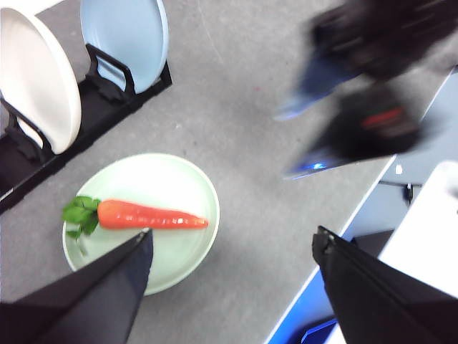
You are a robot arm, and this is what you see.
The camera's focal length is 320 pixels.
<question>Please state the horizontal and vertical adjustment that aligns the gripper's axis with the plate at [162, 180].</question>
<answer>Left by 0.107 m, then down by 0.109 m</answer>
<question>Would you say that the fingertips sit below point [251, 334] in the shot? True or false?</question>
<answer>False</answer>
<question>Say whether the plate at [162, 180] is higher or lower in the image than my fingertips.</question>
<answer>Higher</answer>
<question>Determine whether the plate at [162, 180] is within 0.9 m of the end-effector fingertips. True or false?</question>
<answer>True</answer>
